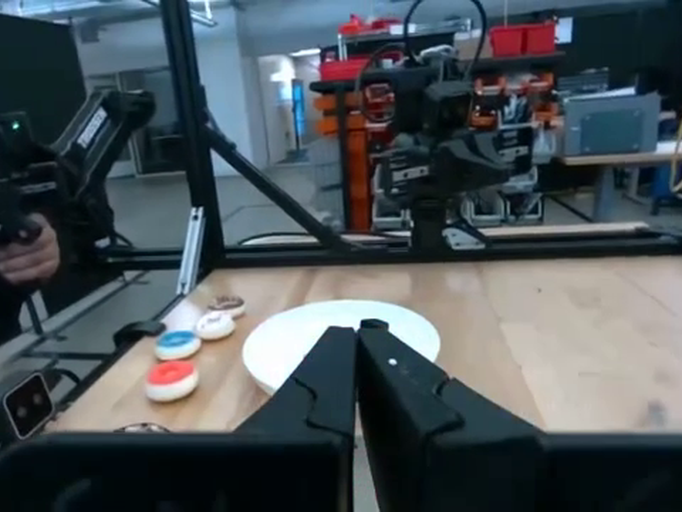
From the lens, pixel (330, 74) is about 245 centimeters away.
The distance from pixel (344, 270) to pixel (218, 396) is 33 centimeters.
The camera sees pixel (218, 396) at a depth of 42 centimeters.
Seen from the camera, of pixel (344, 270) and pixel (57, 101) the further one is pixel (57, 101).
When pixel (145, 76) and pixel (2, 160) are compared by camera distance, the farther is pixel (145, 76).
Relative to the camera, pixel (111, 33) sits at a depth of 416 centimeters.
